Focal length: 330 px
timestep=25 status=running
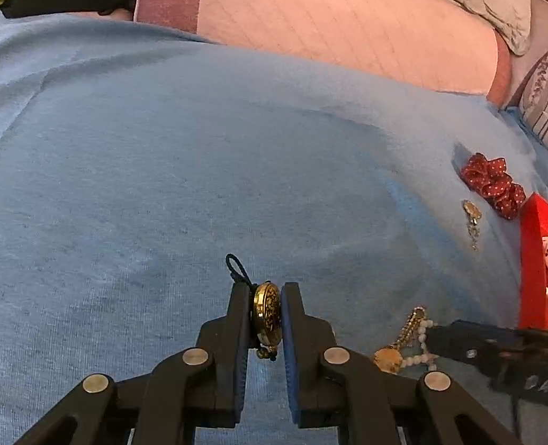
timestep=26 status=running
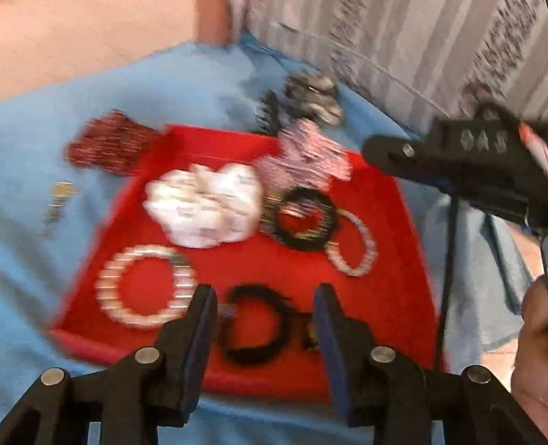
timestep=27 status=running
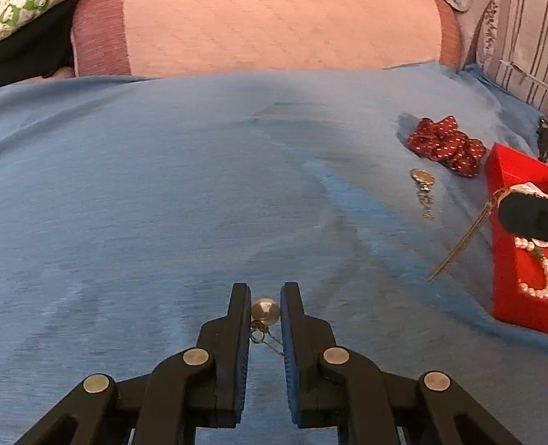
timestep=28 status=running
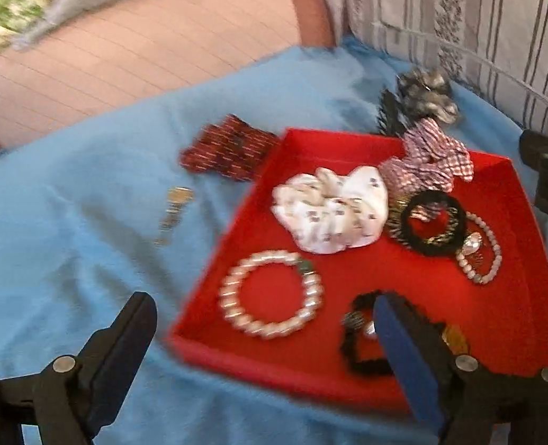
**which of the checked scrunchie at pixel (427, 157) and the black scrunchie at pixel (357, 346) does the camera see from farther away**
Probably the checked scrunchie.

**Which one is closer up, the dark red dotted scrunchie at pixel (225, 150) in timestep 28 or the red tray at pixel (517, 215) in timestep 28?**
The red tray is the nearer one.

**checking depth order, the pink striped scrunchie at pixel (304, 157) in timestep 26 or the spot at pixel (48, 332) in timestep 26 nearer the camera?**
The spot at pixel (48, 332) in timestep 26 sits closer.

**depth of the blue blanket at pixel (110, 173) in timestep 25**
Roughly 21.2 centimetres from the viewpoint.

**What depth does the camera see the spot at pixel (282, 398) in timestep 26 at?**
The depth is 17.0 centimetres.

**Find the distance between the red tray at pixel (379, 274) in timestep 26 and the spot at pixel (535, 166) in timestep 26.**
Estimated: 18.4 centimetres.

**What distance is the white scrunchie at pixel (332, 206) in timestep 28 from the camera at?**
Looks like 22.6 centimetres.

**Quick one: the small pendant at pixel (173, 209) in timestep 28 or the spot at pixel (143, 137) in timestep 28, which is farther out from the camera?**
The more distant is the spot at pixel (143, 137) in timestep 28.

